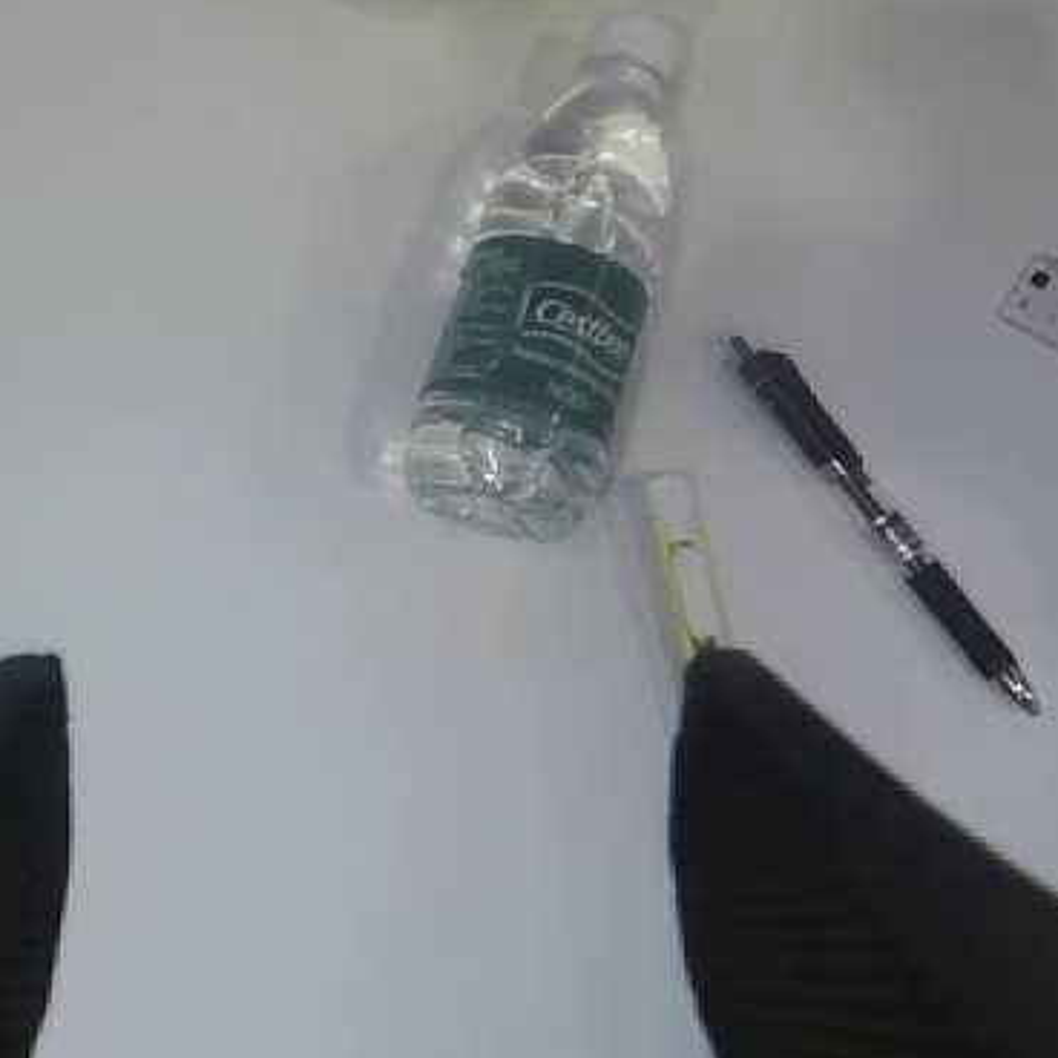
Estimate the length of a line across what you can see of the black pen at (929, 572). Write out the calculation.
Actual size ≈ 14.6 cm
Edge pixels: (739, 337), (1039, 708)
Size in pixels = √((1039 - 739)² + (708 - 337)²) = 477 px
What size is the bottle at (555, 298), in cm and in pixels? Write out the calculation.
Actual size ≈ 17.8 cm
Edge pixels: (489, 530), (635, 19)
Size in pixels = √((635 - 489)² + (530 - 19)²) = 531 px
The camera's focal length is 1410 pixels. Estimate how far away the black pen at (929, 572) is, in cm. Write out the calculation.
Depth = focal length × actual size / size in pixels = 1410 × 14.6 / 477 = 43.2 cm
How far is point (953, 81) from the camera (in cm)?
50.9
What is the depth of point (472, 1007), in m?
0.42
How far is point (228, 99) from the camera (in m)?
0.52
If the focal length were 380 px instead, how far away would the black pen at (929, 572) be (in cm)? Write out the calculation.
Depth = focal length × actual size / size in pixels = 380 × 14.6 / 477 = 11.6 cm
